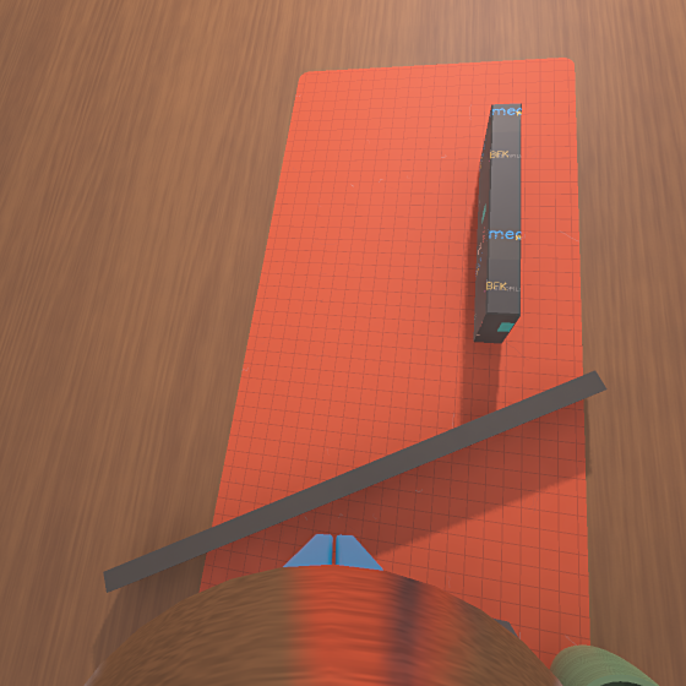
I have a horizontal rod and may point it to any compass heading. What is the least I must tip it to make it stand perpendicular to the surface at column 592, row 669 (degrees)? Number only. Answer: 1
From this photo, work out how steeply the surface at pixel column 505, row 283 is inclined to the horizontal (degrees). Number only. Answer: 0
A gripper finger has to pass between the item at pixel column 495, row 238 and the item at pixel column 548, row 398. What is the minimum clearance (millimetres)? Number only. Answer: 35
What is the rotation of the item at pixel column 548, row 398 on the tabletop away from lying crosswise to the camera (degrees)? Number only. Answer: 21
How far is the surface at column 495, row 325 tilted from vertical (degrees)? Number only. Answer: 0
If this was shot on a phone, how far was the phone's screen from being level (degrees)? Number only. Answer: 19
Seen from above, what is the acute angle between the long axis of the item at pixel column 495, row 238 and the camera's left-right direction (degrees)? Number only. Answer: 83
